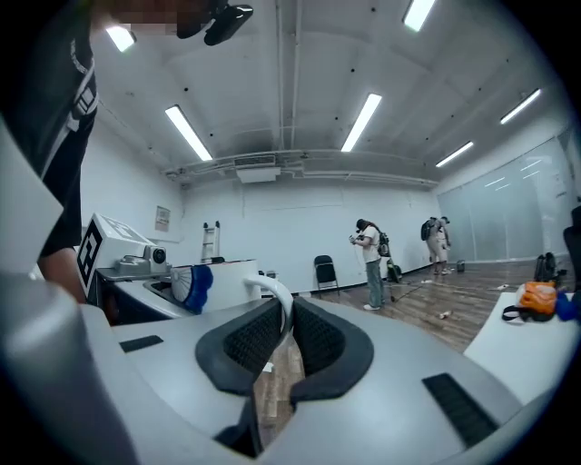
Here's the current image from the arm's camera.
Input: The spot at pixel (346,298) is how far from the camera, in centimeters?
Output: 254.1 centimeters.
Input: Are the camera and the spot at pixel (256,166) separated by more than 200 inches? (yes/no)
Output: No.
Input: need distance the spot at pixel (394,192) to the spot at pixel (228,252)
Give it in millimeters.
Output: 5075 millimeters.
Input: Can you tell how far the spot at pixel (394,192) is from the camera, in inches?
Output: 139.5 inches.
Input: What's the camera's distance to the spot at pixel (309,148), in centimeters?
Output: 333.6 centimeters.
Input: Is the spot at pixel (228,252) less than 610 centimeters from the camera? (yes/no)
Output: Yes.
